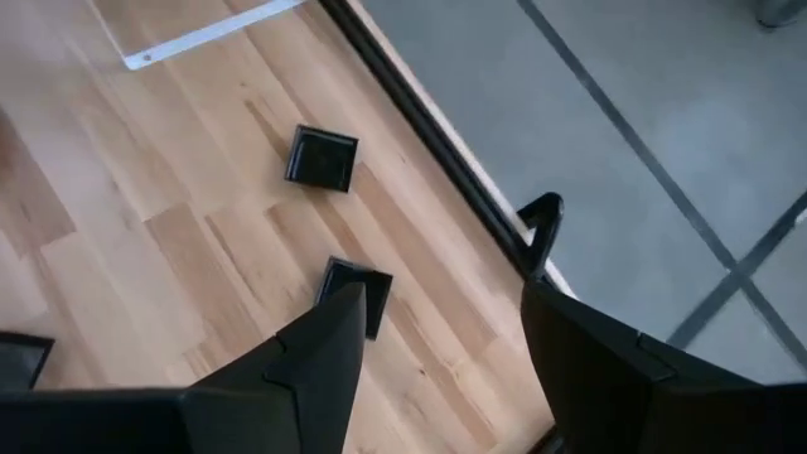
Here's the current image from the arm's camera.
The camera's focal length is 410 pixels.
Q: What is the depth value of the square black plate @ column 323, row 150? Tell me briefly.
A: 0.410 m, roughly.
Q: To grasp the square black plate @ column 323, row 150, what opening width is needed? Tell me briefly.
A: About 0.060 m across.
